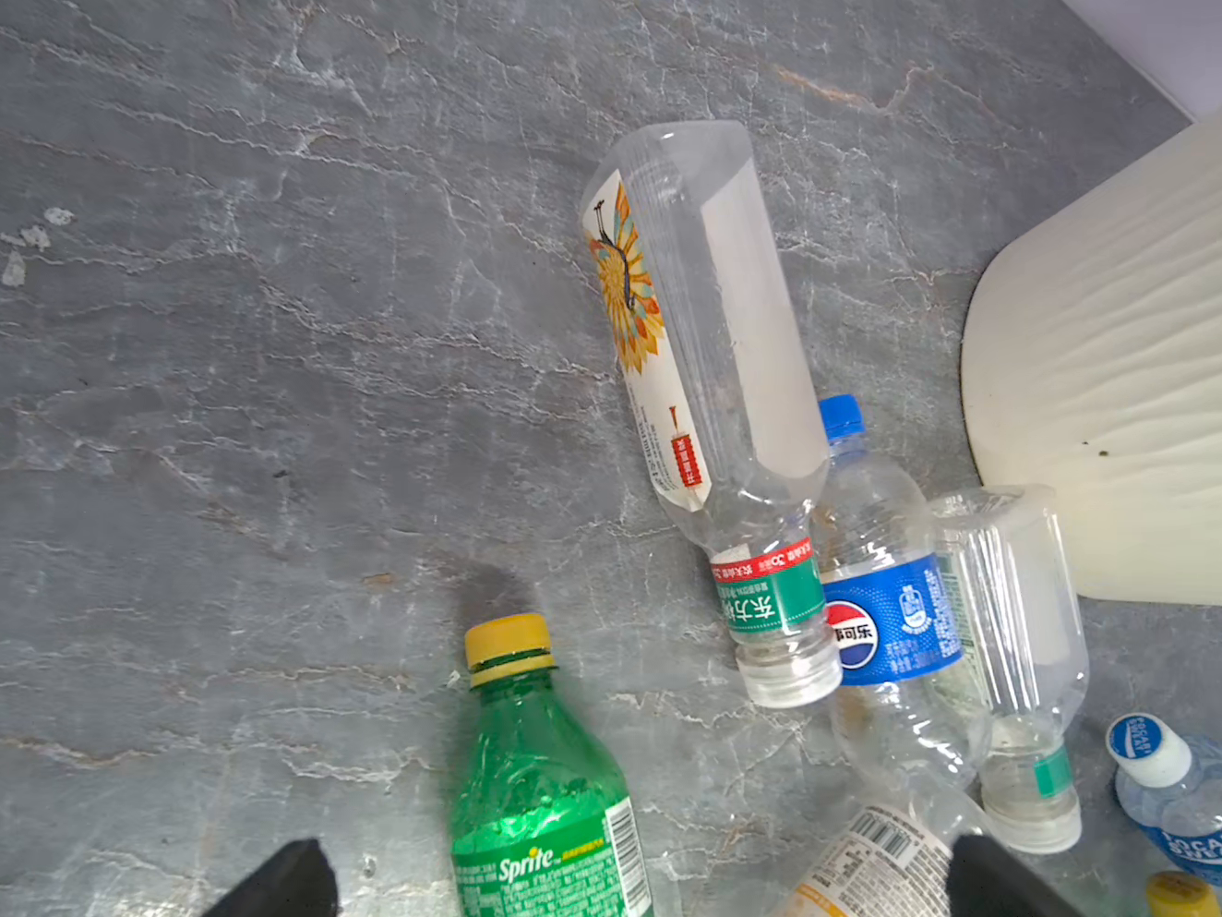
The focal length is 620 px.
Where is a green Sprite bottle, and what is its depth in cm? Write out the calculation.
Position in the image: (553, 871)
Edge pixels: (456, 881), (639, 842)
Size in pixels = sqrt((639 - 456)^2 + (881 - 842)^2) = 187 px
Real size ≈ 5.7 cm
Distance = focal length * real size / size in pixels = 620 * 5.7 / 187 = 18.9 cm
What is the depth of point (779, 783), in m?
0.283
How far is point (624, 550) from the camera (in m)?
0.266
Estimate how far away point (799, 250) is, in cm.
32.1
